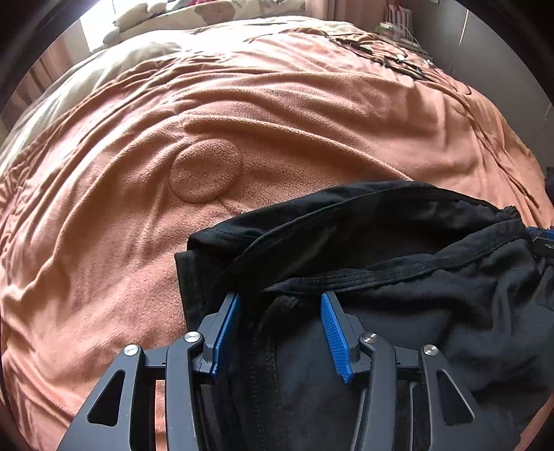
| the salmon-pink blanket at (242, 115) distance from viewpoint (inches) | 6 |
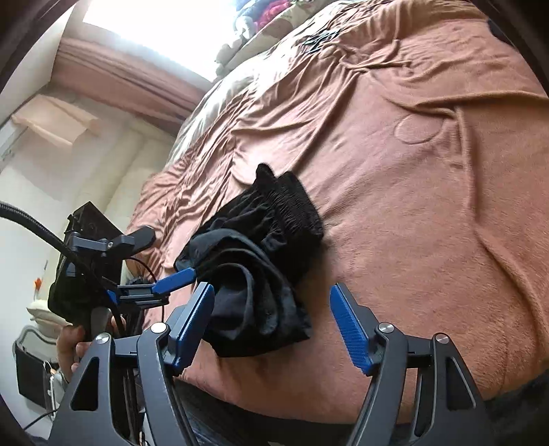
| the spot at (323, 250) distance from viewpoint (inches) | 8 |
